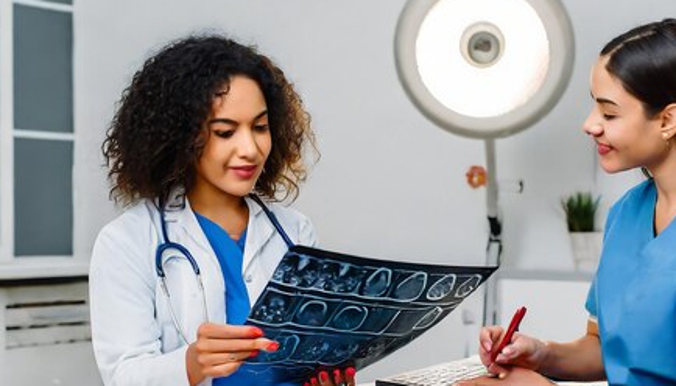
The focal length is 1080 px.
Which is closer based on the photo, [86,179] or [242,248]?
[242,248]

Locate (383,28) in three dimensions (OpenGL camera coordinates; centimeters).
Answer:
(14, 50, -326)

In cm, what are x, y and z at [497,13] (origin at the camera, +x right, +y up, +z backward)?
(37, 41, -249)

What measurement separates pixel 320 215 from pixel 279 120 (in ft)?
5.32

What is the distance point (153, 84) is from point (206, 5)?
6.46ft

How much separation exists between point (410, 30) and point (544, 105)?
0.36 meters

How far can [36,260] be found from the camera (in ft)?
11.8

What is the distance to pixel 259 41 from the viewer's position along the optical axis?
3503 mm

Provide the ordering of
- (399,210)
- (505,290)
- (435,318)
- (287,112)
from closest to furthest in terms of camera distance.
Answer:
(435,318)
(287,112)
(505,290)
(399,210)

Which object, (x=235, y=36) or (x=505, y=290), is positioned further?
(x=235, y=36)

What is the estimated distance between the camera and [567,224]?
284cm

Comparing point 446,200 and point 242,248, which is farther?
point 446,200

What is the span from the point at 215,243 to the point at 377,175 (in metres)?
1.65

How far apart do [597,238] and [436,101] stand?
1.95 ft

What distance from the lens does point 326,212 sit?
11.1ft

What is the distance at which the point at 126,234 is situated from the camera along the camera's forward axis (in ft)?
5.15

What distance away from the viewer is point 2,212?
347 cm

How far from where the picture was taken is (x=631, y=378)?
4.66 feet

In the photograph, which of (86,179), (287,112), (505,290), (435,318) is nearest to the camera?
(435,318)

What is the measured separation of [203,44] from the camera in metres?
1.71

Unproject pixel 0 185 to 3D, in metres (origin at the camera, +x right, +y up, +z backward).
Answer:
(-1.08, 0.02, -3.46)

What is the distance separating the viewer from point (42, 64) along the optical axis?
3.74m

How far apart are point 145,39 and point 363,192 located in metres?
1.04
